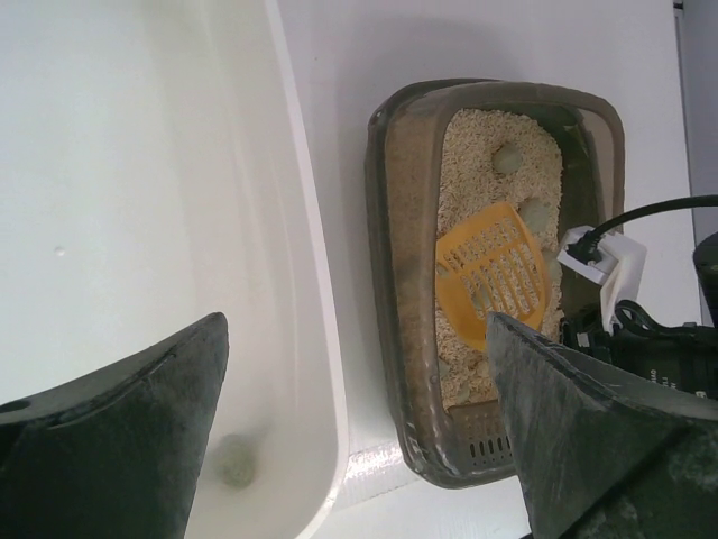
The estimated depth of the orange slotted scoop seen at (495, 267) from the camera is 17.7 in.
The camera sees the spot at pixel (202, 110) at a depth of 13.7 in.
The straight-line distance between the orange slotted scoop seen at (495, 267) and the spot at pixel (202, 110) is 12.2 in.
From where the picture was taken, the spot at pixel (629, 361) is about 10.9 in away.
